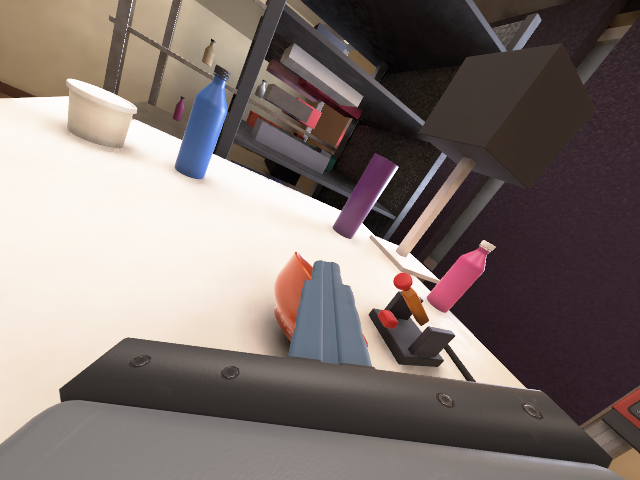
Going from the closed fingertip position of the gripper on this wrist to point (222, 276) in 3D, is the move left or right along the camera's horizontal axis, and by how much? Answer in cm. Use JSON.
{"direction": "left", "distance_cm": 12.5}

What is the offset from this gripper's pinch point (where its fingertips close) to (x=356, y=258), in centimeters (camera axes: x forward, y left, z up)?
(39.8, -8.7, -1.7)

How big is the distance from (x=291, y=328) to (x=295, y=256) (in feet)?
0.220

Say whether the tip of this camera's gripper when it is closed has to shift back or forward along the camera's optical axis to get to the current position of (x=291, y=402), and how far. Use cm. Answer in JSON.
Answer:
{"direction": "back", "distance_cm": 14.7}

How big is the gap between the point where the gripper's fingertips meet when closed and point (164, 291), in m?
0.162

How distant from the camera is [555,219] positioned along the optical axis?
4.691 ft

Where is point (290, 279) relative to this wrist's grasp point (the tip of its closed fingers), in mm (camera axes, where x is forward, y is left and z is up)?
(18, 32, -7)

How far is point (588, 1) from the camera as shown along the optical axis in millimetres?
1621

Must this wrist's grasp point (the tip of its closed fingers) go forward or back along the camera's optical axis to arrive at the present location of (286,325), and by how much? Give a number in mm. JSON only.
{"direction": "forward", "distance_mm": 21}

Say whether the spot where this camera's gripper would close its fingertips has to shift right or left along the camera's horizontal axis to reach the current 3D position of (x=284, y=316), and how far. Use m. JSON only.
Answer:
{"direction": "left", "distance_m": 0.037}

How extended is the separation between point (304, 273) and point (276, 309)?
6.4 centimetres

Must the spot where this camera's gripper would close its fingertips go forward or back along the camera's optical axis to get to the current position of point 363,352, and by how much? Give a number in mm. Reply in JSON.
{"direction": "back", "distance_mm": 110}

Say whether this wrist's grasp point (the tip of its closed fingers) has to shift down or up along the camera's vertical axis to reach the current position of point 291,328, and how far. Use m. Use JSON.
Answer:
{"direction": "down", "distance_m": 0.051}

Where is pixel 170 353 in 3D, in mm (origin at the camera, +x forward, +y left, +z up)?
(68, 42, -32)

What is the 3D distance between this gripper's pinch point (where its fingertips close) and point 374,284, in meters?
0.339

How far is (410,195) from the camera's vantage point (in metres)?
1.200

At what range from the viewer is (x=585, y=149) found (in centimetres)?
140.9

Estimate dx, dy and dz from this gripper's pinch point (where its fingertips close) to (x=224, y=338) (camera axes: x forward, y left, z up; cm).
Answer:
(2.0, 9.4, -6.3)

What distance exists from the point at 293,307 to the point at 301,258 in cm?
8.5

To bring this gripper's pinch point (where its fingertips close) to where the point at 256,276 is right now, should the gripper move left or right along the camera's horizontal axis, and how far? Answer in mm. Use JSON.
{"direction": "left", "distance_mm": 92}
